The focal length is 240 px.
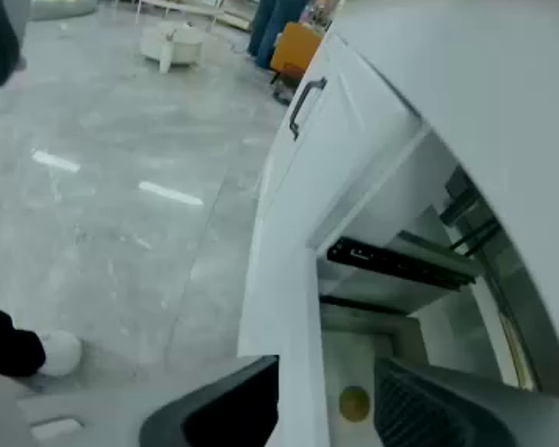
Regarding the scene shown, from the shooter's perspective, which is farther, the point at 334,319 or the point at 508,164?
the point at 334,319

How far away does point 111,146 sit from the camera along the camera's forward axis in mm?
867

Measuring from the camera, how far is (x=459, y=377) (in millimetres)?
51

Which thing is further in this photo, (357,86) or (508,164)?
(357,86)

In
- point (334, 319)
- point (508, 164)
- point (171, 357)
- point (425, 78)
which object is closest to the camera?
point (508, 164)

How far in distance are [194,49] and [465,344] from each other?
2.081 metres

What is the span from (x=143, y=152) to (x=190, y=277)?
577 mm

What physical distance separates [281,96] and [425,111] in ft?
6.104

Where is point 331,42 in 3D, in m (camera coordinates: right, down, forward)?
(0.093, -0.382, 0.430)

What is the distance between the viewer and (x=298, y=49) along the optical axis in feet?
5.245

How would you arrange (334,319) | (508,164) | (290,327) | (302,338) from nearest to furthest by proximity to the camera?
(508,164), (302,338), (290,327), (334,319)

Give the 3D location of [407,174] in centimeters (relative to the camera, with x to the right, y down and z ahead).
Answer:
(8.1, -3.3, 13.7)

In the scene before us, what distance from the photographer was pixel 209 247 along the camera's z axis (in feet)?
2.443

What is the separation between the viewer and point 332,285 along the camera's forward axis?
0.260 meters

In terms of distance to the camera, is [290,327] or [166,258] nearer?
[290,327]

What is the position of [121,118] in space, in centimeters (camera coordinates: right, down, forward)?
(-73.5, -48.4, 98.9)

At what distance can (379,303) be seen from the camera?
11.65 inches

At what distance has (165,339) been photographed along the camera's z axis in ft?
1.754

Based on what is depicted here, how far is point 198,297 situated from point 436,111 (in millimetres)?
669

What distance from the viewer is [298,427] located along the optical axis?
0.412 feet

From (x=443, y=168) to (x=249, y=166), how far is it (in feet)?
3.276

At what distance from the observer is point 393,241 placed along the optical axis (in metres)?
0.194

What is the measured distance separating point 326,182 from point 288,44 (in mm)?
1913
